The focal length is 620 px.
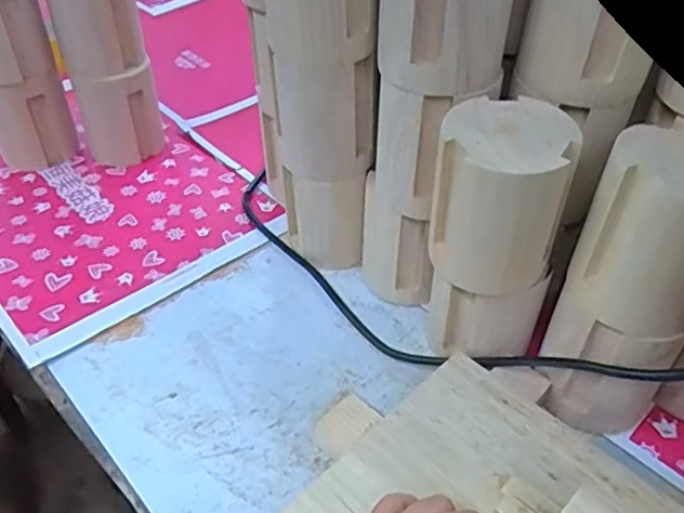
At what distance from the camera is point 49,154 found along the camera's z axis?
72.4cm

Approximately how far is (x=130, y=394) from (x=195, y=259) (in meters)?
0.147

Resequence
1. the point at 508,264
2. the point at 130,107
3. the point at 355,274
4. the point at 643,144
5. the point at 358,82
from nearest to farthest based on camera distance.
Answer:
the point at 643,144 → the point at 508,264 → the point at 358,82 → the point at 355,274 → the point at 130,107

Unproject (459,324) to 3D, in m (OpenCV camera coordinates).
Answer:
(0.084, 0.048, 0.446)

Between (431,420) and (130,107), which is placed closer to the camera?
(431,420)

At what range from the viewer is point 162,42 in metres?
0.944

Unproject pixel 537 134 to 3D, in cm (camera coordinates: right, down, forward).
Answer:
(11.2, -7.0, 35.7)

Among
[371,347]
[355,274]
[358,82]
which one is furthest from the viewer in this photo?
[355,274]

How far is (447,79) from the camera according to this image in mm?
380

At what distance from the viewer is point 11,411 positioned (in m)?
1.209

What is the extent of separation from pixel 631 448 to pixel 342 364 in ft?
0.694

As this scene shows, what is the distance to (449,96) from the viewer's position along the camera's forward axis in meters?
0.388

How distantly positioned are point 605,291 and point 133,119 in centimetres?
50.7

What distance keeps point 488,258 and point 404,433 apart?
4.93 inches

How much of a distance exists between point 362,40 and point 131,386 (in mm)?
298

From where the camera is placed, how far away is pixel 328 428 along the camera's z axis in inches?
16.34

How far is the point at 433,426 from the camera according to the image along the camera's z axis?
405 mm

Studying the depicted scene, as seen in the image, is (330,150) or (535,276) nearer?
(535,276)

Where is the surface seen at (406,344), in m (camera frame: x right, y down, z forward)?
(0.051, 0.070, 0.495)

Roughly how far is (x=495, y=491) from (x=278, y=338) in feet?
0.683

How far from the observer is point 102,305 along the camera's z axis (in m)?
0.517

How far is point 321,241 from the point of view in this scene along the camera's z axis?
1.775 feet

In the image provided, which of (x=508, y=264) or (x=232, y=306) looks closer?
(x=508, y=264)
